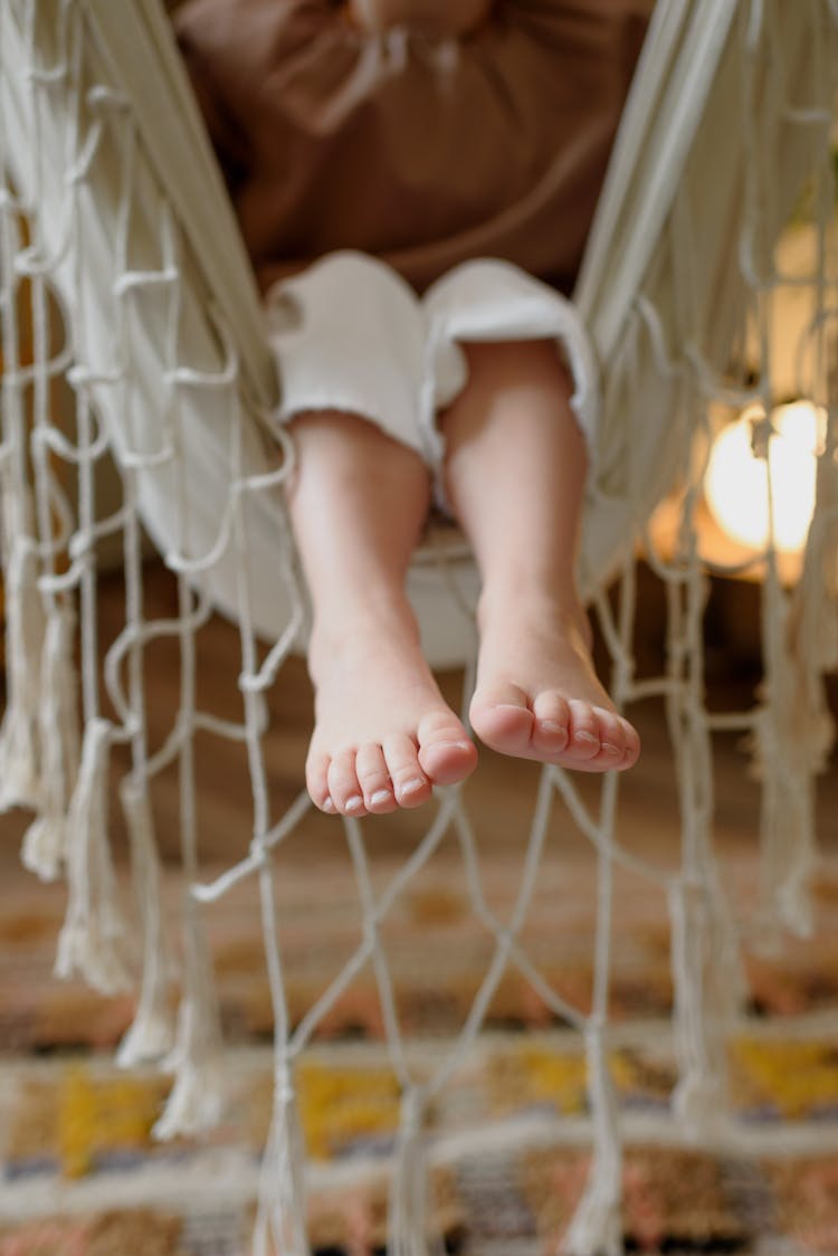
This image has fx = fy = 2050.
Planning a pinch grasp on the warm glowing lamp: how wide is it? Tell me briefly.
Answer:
The warm glowing lamp: about 12.8 centimetres.
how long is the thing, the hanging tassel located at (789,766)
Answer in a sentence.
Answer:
My estimate is 20.6 centimetres.
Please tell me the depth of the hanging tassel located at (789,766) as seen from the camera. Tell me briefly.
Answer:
114.1 centimetres, roughly.
